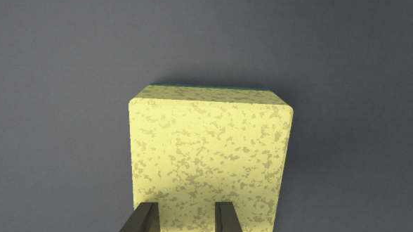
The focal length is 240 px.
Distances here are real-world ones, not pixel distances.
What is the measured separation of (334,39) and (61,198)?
0.190m

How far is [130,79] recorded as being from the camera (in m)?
0.134

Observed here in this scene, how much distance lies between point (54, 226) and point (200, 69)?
146mm

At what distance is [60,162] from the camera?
0.149 meters

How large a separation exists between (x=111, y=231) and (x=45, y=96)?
3.90 inches

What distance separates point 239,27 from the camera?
12.6 cm

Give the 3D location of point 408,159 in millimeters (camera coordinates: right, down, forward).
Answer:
(126, 27, 151)

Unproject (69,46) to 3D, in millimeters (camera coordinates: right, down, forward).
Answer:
(-73, -37, 128)

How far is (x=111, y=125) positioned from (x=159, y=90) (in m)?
0.046

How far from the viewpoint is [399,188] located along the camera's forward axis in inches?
6.21

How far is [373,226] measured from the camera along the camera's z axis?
0.167 m

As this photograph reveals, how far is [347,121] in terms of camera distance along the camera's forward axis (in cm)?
14.3

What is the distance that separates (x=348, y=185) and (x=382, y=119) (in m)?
0.046

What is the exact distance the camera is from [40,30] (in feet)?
0.411

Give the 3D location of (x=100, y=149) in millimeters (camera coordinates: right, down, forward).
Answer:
(-65, 20, 147)

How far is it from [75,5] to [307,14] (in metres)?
0.118

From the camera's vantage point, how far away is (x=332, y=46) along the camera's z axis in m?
0.129

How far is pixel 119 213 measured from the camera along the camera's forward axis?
6.35 inches
